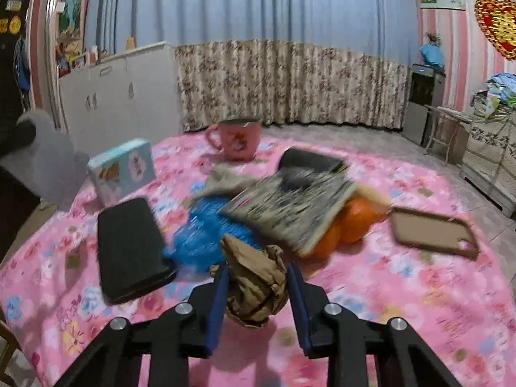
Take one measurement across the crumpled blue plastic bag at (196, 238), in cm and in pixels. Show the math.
True span ≈ 7.4 cm
Edge pixels: (164, 253), (234, 221)
Span in the image = sqrt((234 - 164)^2 + (253 - 221)^2) = 77 px
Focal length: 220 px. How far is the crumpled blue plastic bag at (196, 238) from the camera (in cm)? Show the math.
Distance from the camera = focal length * true span / span in the image = 220 * 7.4 / 77 = 21.1 cm
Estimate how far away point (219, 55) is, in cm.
178.7
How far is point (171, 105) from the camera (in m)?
1.476
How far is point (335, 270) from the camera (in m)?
0.199
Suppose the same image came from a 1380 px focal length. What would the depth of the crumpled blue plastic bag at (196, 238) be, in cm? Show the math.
Distance from the camera = focal length * true span / span in the image = 1380 * 7.4 / 77 = 132.6 cm
